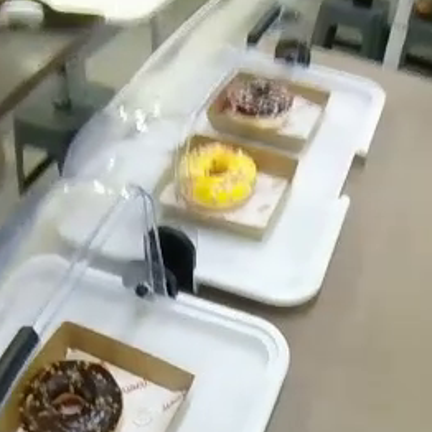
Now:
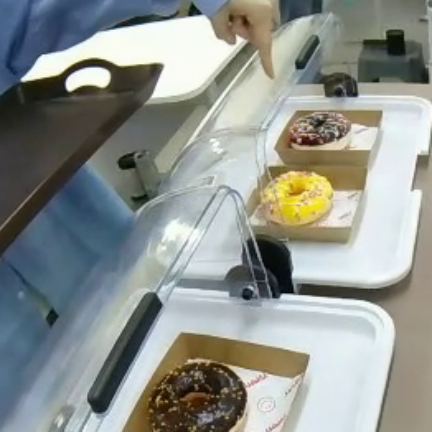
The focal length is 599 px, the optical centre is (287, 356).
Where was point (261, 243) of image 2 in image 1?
[164, 236]
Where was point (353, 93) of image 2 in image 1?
[304, 61]
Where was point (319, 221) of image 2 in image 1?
[235, 209]
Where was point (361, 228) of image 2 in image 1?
[278, 228]
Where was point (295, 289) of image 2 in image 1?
[194, 289]
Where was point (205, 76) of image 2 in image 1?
[155, 2]
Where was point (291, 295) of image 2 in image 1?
[188, 297]
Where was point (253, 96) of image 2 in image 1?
[191, 71]
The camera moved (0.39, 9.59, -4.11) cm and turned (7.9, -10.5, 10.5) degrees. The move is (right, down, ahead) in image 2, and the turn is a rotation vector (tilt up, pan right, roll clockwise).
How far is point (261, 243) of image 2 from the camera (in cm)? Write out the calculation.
In image 1: (164, 236)
Lens distortion: small
Without the rotation = (164, 236) rotated by (-7.9, 10.5, -10.5) degrees = (265, 335)
Disparity in y = 335 - 243 = 92 px
Pixels from centre = 335 - 356 = -21 px
Depth = (focal length * move down - pixels from centre * move ahead) / disparity = (599 * 9.59 - (-21) * (-4.11)) / 92 = (5744.41 - 86.31) / 92 = 5658.1 / 92 = 61.5 cm
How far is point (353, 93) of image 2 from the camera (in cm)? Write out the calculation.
In image 1: (304, 61)
Lens distortion: too large to triangulate
Depth ~ 92.1 cm
